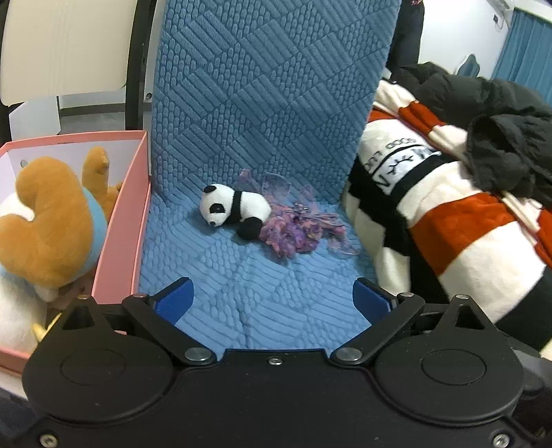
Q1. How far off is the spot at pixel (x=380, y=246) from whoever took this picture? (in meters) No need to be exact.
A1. Roughly 0.42 meters

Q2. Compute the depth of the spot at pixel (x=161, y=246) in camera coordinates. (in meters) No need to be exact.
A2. Roughly 0.35 meters

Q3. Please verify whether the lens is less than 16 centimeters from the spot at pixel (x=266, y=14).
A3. No

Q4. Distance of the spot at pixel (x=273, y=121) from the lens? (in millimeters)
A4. Roughly 390 millimeters

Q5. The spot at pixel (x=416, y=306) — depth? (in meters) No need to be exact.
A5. Roughly 0.08 meters

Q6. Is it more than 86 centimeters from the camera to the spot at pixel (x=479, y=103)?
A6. No

